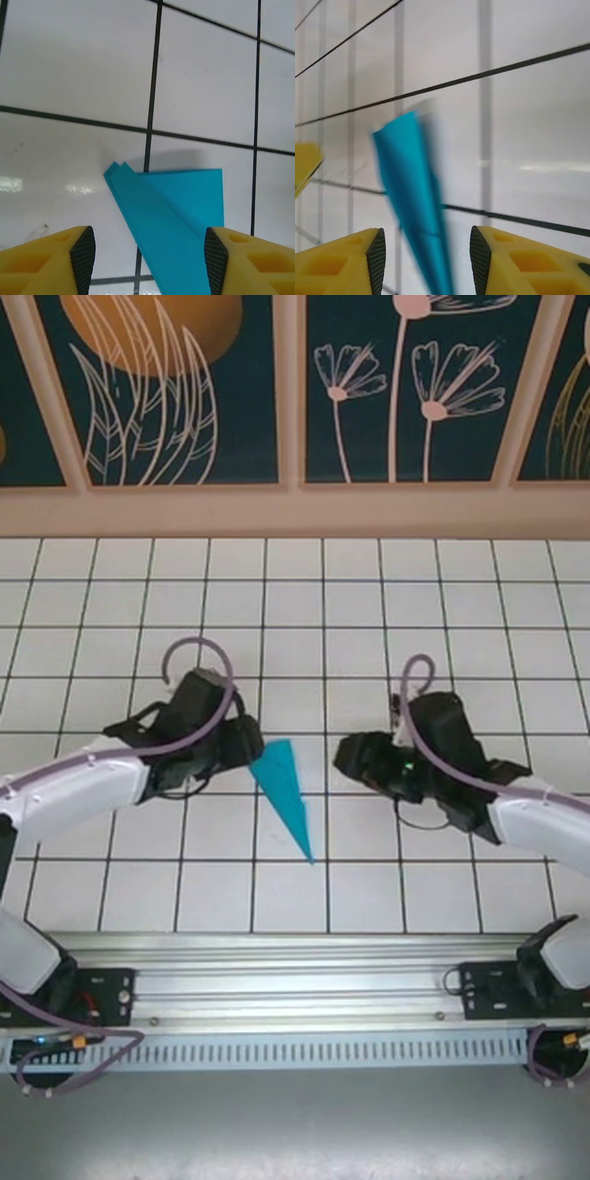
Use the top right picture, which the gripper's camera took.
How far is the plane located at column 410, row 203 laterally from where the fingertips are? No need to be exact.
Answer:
Left: 13 mm.
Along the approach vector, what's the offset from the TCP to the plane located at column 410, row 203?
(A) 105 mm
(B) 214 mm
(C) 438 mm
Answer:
(A)
